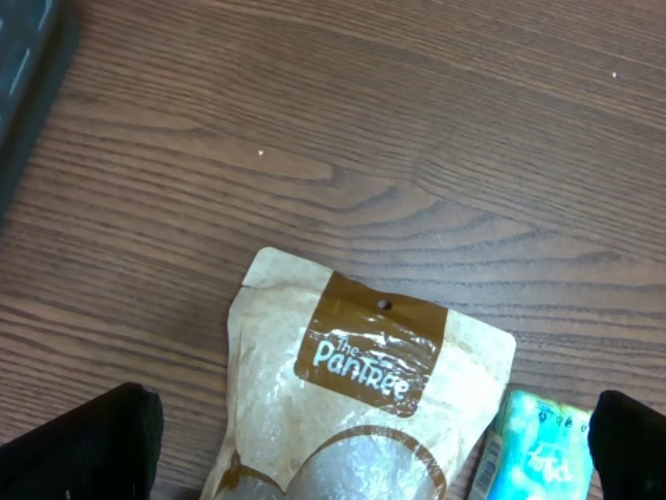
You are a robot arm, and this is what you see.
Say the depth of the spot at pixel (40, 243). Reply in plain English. Maybe 26.6 cm.
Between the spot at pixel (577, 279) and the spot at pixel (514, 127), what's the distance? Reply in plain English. 10.5 cm or so.
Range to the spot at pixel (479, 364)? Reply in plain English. Estimated at 24.0 cm.
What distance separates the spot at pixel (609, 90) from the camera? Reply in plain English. Around 28.6 cm.
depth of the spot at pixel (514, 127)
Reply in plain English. The camera is 28.1 cm from the spot at pixel (514, 127).
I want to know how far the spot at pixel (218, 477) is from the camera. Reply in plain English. It's about 22.8 cm away.
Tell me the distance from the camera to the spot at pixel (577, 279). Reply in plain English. Looks like 26.5 cm.
